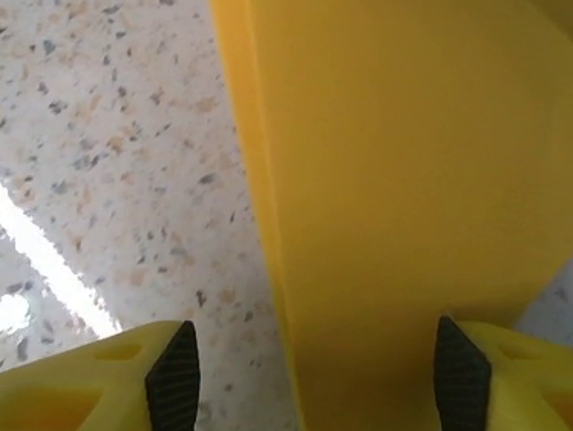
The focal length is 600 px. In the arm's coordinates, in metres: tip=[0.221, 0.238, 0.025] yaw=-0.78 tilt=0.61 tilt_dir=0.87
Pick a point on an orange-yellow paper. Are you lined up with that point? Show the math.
Orange-yellow paper: at (437, 144)
Where the gripper would land if lowered vertically: (320, 341)
Error right in the image: about 0.020 m
Error up in the image: about 0.032 m
Image right, in the arm's axes = (cos(yaw), sin(yaw)) = (cos(-0.78), sin(-0.78)) = (0.711, -0.703)
Image up, in the arm's axes = (-sin(yaw), cos(yaw)) = (0.703, 0.711)
Move = error right * image right + error up * image up = 0.020 * (0.711, -0.703) + 0.032 * (0.703, 0.711) = (0.037, 0.009) m
Goal = tip + move = (0.221, 0.238) + (0.037, 0.009) = (0.258, 0.247) m
Distance to move = sqrt(0.037^2 + 0.009^2) = 0.038 m
Lined up (within 0.02 m)? 0.038 >= 0.02, so no
